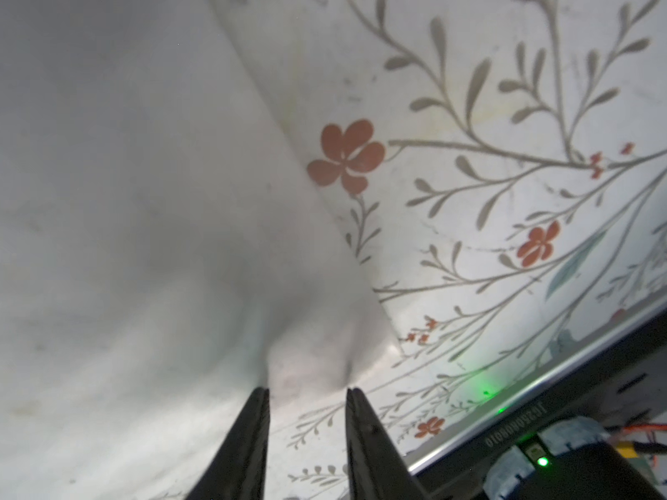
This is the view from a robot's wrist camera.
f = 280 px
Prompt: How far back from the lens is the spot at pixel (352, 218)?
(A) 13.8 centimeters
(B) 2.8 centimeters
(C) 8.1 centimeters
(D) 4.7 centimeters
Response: (C)

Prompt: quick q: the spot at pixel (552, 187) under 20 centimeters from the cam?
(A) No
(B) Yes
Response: (B)

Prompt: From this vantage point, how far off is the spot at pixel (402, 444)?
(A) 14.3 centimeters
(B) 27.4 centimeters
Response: (A)

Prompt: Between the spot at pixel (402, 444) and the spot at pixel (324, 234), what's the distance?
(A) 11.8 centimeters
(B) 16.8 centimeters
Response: (A)

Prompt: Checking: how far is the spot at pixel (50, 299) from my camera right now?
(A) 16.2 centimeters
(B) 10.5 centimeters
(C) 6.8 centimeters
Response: (C)

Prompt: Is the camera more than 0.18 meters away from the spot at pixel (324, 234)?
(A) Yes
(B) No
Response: (B)

